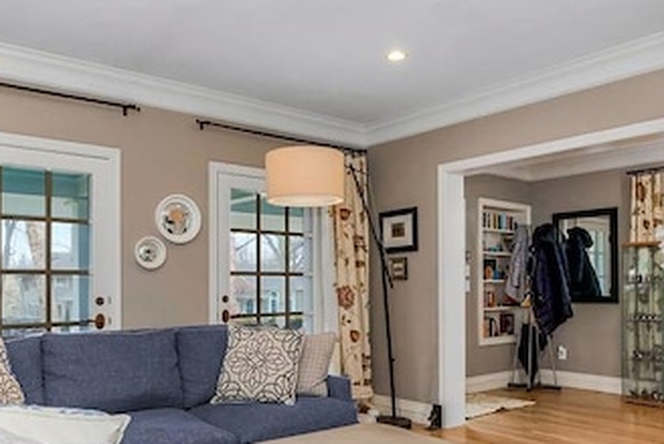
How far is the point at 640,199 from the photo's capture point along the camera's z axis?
5.81 m

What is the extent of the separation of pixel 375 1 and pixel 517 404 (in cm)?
387

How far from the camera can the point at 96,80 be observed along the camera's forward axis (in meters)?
3.95

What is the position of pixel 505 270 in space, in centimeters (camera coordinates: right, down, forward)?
(186, 55, 658)

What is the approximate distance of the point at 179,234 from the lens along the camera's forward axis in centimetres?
423

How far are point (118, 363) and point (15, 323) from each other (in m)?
0.91

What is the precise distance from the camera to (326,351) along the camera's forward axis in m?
3.54

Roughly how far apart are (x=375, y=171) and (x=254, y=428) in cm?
292

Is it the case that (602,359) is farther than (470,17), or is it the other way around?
(602,359)

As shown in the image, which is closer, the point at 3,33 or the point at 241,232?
the point at 3,33

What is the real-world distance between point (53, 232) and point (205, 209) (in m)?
1.03

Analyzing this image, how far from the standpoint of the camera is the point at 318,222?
5135 mm

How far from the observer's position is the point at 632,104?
364 centimetres

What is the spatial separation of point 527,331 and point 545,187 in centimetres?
159

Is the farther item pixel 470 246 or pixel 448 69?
pixel 470 246

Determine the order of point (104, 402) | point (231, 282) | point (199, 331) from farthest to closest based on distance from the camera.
point (231, 282), point (199, 331), point (104, 402)

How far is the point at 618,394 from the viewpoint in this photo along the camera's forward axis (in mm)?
5815

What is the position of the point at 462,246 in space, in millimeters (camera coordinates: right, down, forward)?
(1023, 209, 4804)

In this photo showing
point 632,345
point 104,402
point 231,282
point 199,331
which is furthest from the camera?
point 632,345

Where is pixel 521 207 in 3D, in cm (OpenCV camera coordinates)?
(207, -13, 675)

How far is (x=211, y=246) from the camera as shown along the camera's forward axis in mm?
4399

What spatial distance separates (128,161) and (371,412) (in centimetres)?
267

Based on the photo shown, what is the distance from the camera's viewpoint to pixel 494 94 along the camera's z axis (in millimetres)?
4368
